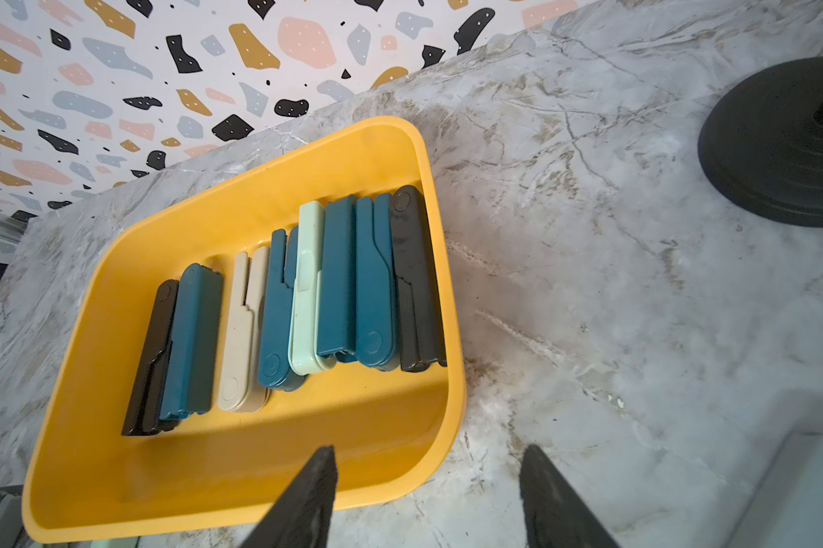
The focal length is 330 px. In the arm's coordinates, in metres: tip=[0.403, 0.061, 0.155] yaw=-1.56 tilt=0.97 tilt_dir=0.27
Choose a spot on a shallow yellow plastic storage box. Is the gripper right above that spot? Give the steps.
Shallow yellow plastic storage box: at (202, 476)
Going straight down, the gripper lands at: (505, 457)
Offset right in the picture ≈ -0.257 m
Offset up in the picture ≈ -0.016 m
Picture right, in the arm's axes = (cos(yaw), sin(yaw)) = (cos(-1.56), sin(-1.56)) = (0.011, -1.000)
Picture up, in the arm's axes = (-sin(yaw), cos(yaw)) = (1.000, 0.011)
Move = offset right × picture right + offset up × picture up = -0.257 × (0.011, -1.000) + (-0.016) × (1.000, 0.011) = (-0.019, 0.257) m
Target = tip + move = (0.403, 0.061) + (-0.019, 0.257) = (0.384, 0.318) m
Distance to move = √((-0.019)² + 0.257²) = 0.258 m
Lined up (within 0.02 m)? 0.258 ≥ 0.02, so no
